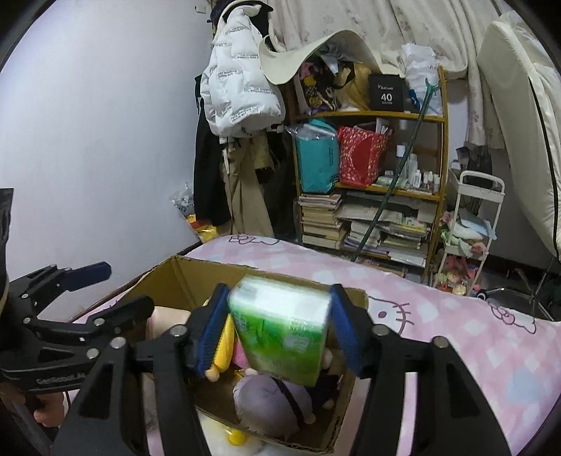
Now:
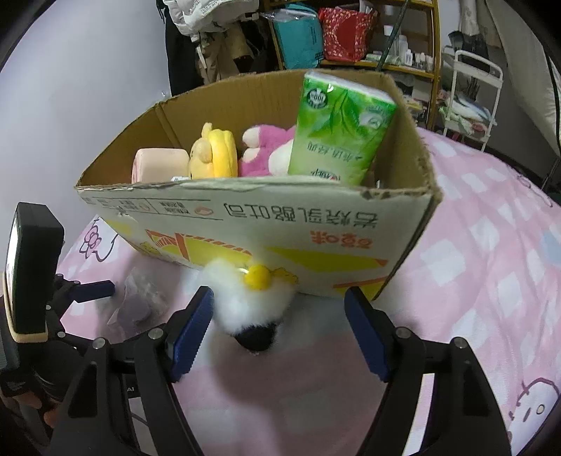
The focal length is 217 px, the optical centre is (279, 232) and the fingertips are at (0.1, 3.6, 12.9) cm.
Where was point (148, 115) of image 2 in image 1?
[165, 265]
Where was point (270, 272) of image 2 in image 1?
[248, 437]
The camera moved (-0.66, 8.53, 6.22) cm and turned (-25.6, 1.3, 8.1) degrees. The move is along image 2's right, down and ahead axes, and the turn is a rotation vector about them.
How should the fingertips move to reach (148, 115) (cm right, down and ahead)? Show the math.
In image 1: (165, 265)
Lens distortion: too large to triangulate
Depth by eye ≈ 18.5 cm
Right of the camera ≈ -14.8 cm
Down from the camera ≈ -13.3 cm
From the fingertips = (right, down, depth) - fingertips = (-14.8, -13.3, 18.5) - (0.1, 3.6, 12.9) = (-14.9, -16.9, 5.6) cm
Would closing now pinch that exact spot? no
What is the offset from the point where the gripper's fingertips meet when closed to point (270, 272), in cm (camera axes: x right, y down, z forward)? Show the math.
In image 1: (248, 437)
Lens distortion: too large to triangulate
Depth by eye ≈ 12.3 cm
Right of the camera = (x - centre x) * depth / focal length = (270 - 279) * 12.3 / 217 = -0.5 cm
Down from the camera = (y - centre y) * depth / focal length = (272 - 232) * 12.3 / 217 = 2.3 cm
From the fingertips = (right, down, depth) - fingertips = (-0.5, 2.3, 12.3) - (0.1, 3.6, 12.9) = (-0.6, -1.3, -0.6) cm
Would closing now pinch that exact spot? maybe
